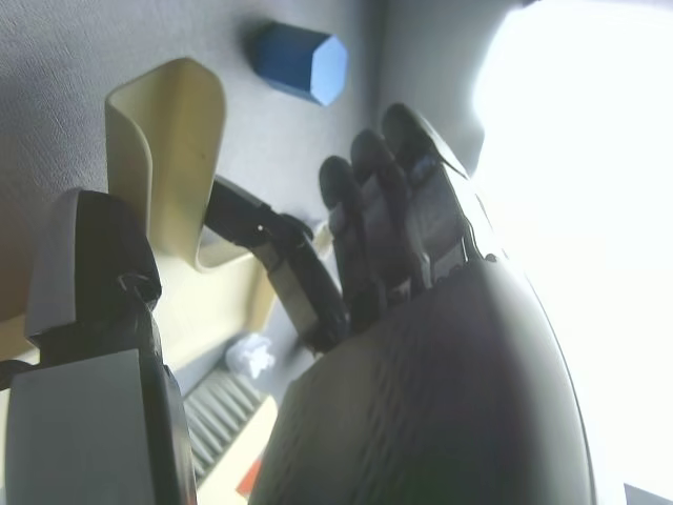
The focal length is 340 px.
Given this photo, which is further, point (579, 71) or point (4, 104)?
point (579, 71)

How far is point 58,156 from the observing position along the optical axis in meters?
0.122

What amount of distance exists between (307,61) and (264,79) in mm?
33

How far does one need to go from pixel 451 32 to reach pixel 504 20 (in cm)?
3.7

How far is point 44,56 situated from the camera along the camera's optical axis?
4.18 inches

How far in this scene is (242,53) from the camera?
170 millimetres

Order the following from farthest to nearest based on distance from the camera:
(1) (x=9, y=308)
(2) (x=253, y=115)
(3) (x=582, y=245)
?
(3) (x=582, y=245) → (2) (x=253, y=115) → (1) (x=9, y=308)

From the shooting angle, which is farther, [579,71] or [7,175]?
[579,71]

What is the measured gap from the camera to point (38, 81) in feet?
0.353

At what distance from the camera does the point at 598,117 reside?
25.4 centimetres

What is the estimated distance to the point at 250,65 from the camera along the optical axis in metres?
0.178

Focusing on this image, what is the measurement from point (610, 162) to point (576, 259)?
4.21 inches

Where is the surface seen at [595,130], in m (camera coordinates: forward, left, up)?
(0.261, -0.179, 0.105)

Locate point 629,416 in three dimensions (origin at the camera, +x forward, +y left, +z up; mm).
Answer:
(449, -354, -194)

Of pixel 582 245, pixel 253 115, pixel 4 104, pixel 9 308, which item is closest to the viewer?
pixel 4 104

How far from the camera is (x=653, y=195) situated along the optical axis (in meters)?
0.279

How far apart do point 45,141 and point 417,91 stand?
0.247 metres

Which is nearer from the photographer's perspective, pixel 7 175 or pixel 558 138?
pixel 7 175

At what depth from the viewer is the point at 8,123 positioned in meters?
0.105

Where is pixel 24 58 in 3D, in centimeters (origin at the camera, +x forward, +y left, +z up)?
(10.2, 10.3, 6.5)

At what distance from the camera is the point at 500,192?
0.328m

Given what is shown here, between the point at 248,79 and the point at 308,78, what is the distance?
0.119 ft

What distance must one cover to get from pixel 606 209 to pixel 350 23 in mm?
260
